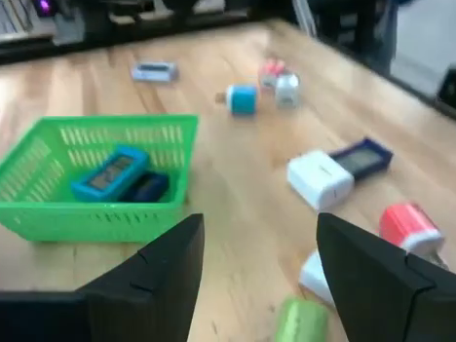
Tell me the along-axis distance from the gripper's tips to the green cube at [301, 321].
3.8 centimetres
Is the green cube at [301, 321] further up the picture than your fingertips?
No
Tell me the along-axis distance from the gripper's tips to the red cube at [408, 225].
9.6 centimetres
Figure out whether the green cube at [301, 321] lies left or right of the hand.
Right
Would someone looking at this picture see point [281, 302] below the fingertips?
Yes
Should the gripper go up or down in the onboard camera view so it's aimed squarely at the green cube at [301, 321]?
Down
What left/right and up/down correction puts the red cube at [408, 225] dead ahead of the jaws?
11.1 centimetres to the right, 5.6 centimetres down
